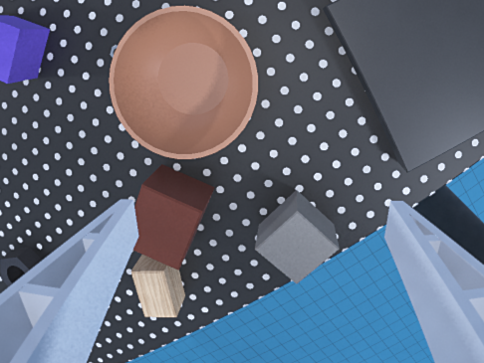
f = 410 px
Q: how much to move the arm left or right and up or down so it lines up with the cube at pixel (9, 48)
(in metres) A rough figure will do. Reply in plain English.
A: Needs 0.17 m left and 0.04 m up to point at the cube at pixel (9, 48).
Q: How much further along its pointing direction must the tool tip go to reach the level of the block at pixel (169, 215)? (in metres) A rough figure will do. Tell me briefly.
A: 0.11 m from the fingertips.
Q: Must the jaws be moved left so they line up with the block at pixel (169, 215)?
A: Yes.
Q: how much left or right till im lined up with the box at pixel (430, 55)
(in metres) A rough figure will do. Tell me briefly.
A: It's 0.10 m right.
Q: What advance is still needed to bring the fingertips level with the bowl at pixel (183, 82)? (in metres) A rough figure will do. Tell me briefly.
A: It's 0.16 m.
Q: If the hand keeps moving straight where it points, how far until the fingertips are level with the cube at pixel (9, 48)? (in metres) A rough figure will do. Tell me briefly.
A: Around 0.14 m to go.
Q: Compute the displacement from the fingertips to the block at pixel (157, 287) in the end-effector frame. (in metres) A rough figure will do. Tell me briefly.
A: 0.07 m left, 0.13 m down and 0.12 m forward, gripper frame.
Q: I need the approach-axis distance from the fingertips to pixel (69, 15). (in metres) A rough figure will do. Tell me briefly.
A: Pixel (69, 15) is 0.18 m ahead.
